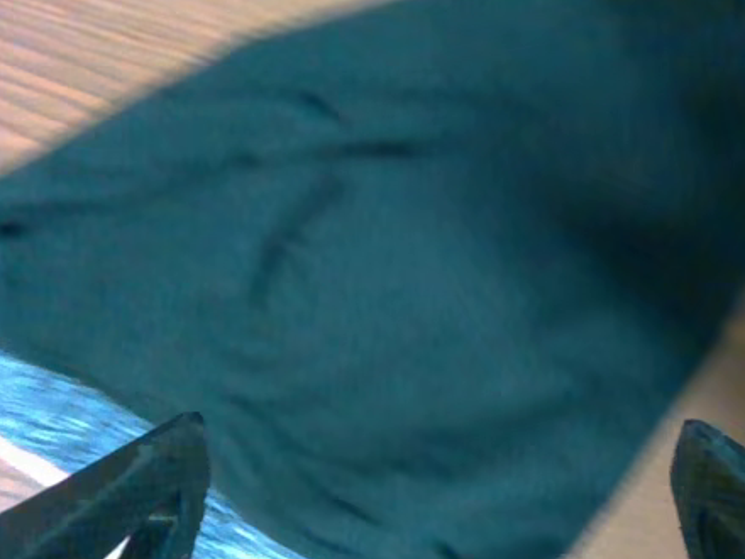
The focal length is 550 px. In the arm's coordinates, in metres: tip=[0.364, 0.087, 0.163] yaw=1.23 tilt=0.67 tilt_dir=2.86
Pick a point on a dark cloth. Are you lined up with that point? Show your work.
Dark cloth: pixel (400, 248)
Spot straight below the gripper: (458, 419)
Gap right in the picture ≈ -0.029 m
Gap up in the picture ≈ 0.082 m
Picture right, in the arm's axes = (cos(yaw), sin(yaw)) = (cos(1.23), sin(1.23)) = (0.334, 0.942)
Picture up, in the arm's axes = (-sin(yaw), cos(yaw)) = (-0.942, 0.334)
Move = gap right · picture right + gap up · picture up = -0.029 · (0.334, 0.942) + 0.082 · (-0.942, 0.334) = (-0.087, 0.000) m
Goal = tip + move = (0.364, 0.087) + (-0.087, 0.000) = (0.277, 0.087) m
Distance to move = √((-0.087)² + 0.000²) = 0.087 m
Lined up (within 0.02 m)? 0.087 ≥ 0.02, so no
